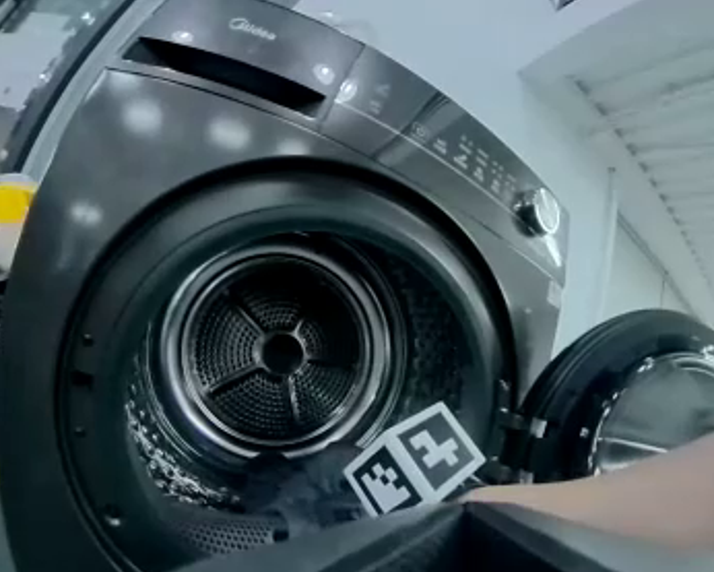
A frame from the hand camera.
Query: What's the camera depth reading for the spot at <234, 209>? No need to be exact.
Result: Approximately 26 centimetres
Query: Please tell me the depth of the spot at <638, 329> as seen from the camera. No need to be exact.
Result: Approximately 28 centimetres
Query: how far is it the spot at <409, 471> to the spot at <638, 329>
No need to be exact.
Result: Approximately 34 centimetres
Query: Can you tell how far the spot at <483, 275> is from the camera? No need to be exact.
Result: Approximately 34 centimetres
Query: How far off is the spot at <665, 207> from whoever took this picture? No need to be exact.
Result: Approximately 204 centimetres
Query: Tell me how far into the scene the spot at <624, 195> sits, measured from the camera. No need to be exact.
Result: Approximately 200 centimetres
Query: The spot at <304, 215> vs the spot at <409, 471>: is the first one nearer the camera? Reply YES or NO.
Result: NO
